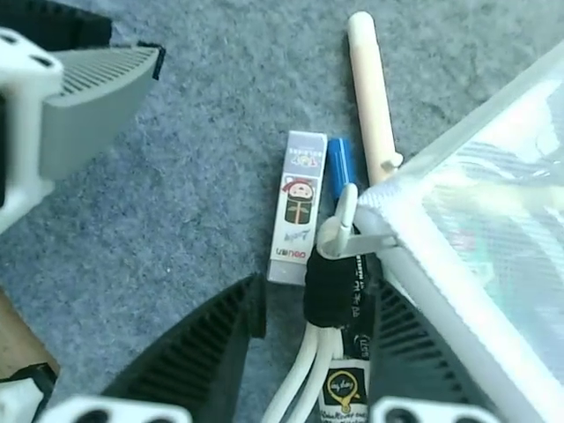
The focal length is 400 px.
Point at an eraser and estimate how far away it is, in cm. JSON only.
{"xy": [306, 149], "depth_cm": 15.6}
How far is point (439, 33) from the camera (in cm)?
17.4
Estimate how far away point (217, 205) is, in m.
0.171
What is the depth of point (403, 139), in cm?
17.0
